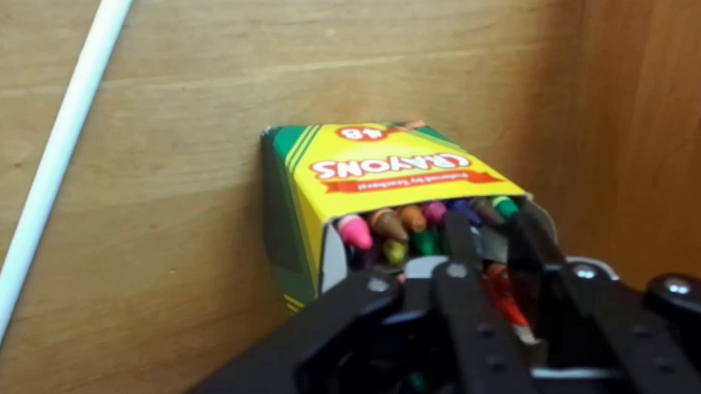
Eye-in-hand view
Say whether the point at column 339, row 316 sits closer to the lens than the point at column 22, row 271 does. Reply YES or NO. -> YES
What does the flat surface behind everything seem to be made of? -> Light brown wood
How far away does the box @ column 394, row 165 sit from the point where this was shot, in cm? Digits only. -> 20
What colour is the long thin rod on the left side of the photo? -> The rod is white.
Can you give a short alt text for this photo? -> Robot gripper over an open crayon box
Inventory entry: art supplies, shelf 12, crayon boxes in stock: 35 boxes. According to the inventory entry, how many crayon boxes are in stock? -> The entry lists 35 boxes in stock.
